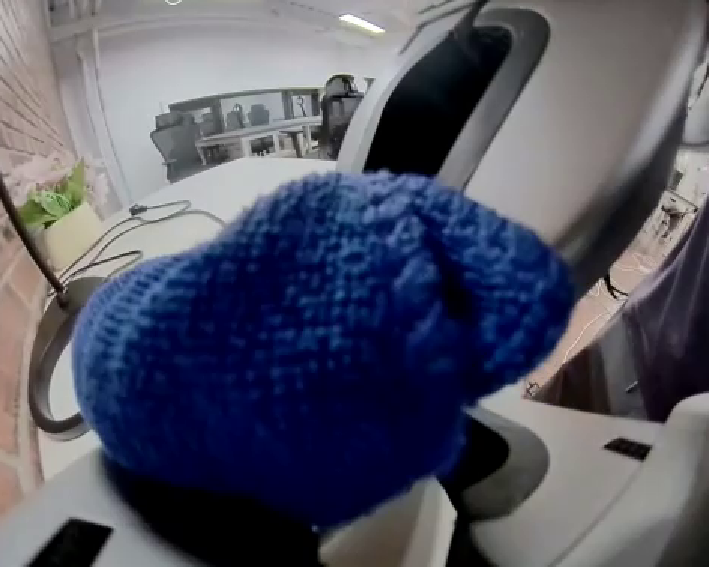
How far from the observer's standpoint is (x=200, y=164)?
2238 millimetres

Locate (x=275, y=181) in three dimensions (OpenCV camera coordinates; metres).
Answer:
(-0.154, -0.195, 0.403)

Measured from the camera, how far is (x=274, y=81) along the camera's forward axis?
3.043 meters

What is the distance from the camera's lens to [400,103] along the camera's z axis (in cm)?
7.0

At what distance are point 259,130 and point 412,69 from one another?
2608 millimetres

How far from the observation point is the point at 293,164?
0.501m

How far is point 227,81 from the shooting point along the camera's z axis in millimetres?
2572

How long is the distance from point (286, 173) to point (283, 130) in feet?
6.751

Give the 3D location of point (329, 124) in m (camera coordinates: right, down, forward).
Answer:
(-0.214, -1.265, 1.571)

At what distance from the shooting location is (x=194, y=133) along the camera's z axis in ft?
6.821

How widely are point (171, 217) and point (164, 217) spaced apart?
1.5cm

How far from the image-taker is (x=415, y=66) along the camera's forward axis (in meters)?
0.060

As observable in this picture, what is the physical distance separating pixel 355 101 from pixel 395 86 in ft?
6.615

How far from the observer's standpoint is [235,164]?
22.83 inches

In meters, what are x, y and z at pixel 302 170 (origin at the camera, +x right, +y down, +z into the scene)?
(-0.112, -0.238, 0.445)

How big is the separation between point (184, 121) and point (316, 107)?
2807 mm

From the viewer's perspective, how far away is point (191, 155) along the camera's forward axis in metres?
2.114
